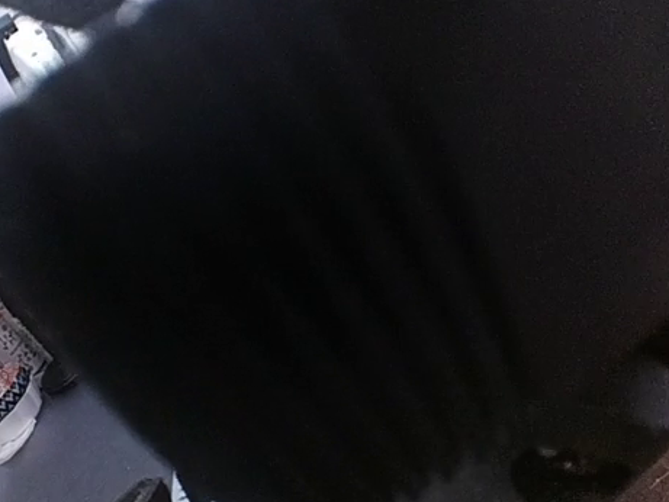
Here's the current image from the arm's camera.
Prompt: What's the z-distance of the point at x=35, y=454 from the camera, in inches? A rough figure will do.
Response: Roughly 21 inches.

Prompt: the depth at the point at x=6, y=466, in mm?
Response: 542 millimetres from the camera.

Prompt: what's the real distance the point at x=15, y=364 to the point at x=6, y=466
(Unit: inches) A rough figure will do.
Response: I get 6 inches.

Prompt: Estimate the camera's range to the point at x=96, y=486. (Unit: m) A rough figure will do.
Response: 0.46 metres.

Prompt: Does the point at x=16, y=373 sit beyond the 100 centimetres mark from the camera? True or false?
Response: false

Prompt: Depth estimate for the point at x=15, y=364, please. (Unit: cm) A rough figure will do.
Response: Somewhere near 64 centimetres.

